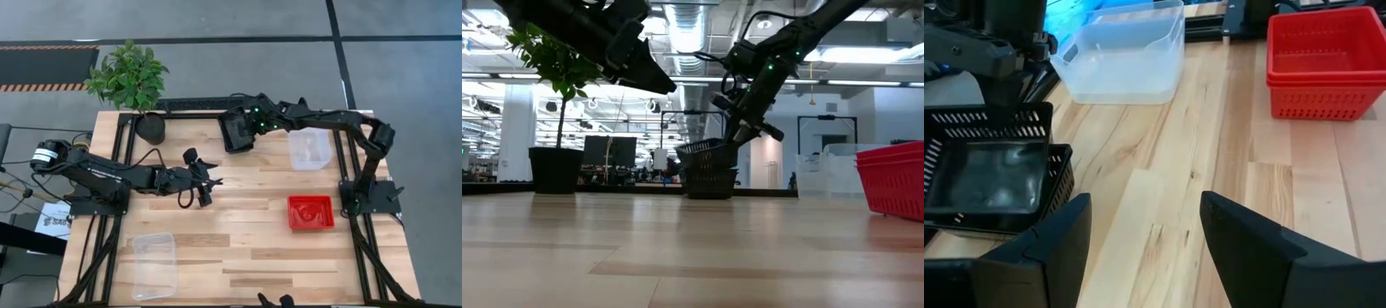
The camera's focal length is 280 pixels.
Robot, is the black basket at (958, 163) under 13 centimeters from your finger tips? no
